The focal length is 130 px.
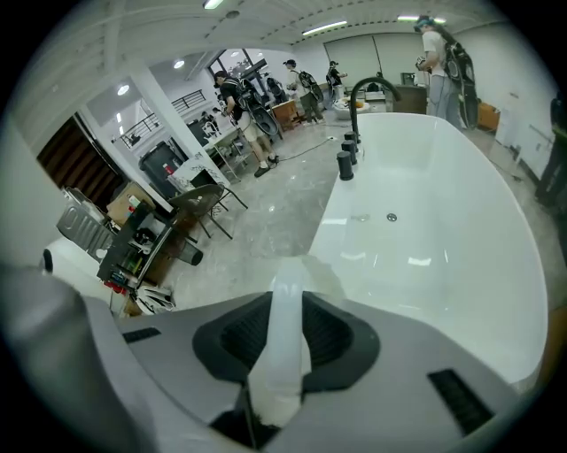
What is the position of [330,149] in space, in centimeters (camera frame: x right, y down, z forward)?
(64.4, -112.1, 172.5)

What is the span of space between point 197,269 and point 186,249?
0.24 m

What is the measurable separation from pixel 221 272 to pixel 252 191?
3.736 feet

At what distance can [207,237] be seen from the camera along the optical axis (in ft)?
5.06

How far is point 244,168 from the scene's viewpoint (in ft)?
8.22

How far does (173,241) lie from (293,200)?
2.02 meters

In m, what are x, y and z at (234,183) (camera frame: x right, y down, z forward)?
(-0.925, -0.778, 2.228)

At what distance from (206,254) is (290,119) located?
3954mm

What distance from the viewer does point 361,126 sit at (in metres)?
0.72

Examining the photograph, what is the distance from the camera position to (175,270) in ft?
4.67

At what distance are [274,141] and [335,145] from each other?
1.92 m

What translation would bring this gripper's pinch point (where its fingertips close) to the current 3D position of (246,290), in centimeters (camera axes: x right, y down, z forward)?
(-28.9, 42.3, 81.8)

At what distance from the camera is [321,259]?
0.28 metres

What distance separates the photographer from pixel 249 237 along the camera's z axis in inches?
49.41

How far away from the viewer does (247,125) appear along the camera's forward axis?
162.7 centimetres

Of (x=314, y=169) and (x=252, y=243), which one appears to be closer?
(x=252, y=243)

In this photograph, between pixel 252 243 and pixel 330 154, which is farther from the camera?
pixel 330 154

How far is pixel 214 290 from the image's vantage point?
1023 mm

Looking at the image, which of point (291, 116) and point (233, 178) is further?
point (291, 116)

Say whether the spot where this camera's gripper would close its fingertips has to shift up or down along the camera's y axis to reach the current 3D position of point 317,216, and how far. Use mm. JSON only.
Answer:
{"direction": "up", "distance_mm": 144}

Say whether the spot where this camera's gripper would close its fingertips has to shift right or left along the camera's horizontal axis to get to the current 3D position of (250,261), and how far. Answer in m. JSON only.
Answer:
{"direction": "left", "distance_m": 0.294}

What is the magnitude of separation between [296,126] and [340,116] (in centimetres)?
134.8

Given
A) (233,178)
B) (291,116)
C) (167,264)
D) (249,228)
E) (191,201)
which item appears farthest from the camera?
(291,116)

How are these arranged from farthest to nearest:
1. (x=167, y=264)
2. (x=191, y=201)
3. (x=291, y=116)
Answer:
1. (x=291, y=116)
2. (x=167, y=264)
3. (x=191, y=201)

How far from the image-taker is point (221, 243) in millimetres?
1363

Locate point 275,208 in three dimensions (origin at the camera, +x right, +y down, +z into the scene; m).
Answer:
(-0.107, -0.195, 1.367)

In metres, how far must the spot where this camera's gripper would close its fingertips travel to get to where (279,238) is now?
1.01
